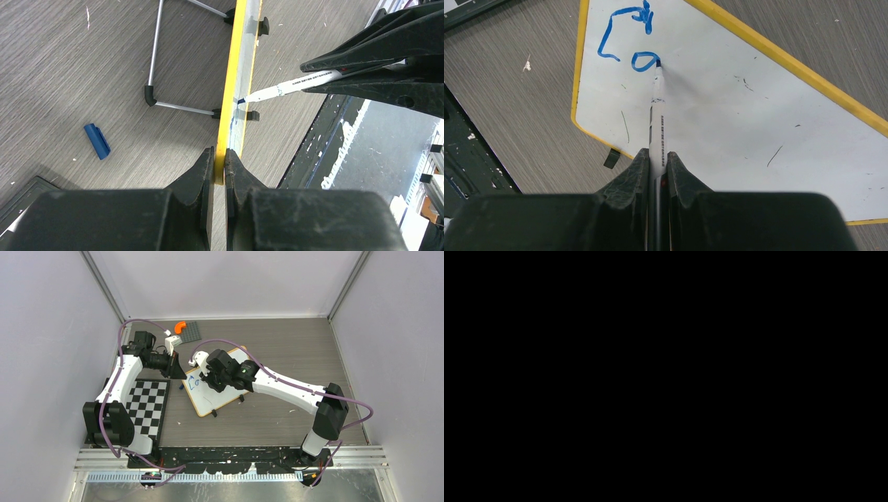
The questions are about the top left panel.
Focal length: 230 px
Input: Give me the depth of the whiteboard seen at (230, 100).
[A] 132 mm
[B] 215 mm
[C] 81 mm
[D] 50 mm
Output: A
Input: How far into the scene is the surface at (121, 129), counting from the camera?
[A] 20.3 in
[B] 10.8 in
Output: B
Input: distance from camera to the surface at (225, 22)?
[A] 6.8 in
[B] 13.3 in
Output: B
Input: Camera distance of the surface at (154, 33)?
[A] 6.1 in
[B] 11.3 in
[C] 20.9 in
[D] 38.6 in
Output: B
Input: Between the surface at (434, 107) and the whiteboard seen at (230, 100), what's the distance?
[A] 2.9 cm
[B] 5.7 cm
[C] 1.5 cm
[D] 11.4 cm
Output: D
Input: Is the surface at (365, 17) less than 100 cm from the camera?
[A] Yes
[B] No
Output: A
